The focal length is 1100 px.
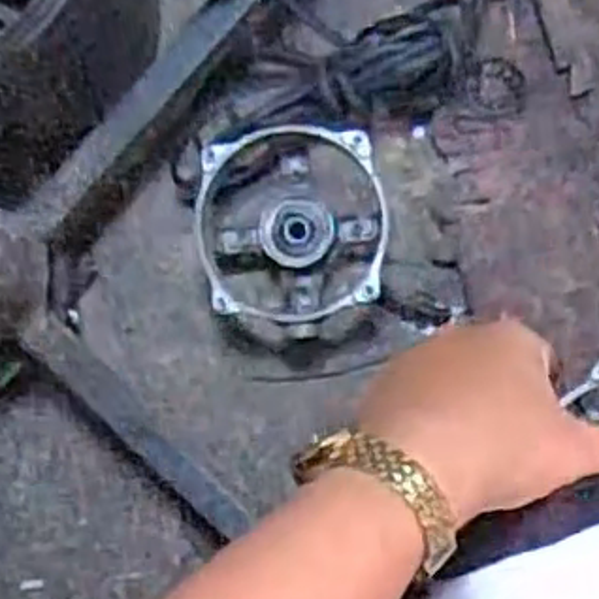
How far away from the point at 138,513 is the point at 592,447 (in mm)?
222

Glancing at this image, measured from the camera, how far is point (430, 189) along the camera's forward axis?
51.4 cm

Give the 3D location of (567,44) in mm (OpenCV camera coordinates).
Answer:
(118, -112, 495)

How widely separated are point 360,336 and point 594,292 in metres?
0.109

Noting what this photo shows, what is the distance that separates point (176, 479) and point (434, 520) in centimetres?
16.8

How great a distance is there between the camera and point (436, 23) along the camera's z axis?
490 mm

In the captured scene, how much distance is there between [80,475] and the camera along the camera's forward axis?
1.726ft

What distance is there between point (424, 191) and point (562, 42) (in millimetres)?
88

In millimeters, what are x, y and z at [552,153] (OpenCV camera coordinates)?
(113, -65, 497)

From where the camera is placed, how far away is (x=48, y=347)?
0.472 meters

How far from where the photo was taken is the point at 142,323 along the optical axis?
0.530 m

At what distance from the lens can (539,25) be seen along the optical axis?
49.8cm

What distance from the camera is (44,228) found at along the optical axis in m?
0.474

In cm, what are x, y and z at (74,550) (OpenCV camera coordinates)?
(-10.8, 12.1, 52.6)

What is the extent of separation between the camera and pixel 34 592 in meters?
0.523

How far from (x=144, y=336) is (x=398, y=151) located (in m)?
0.147

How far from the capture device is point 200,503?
1.523 ft

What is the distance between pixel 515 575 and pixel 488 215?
0.568 ft
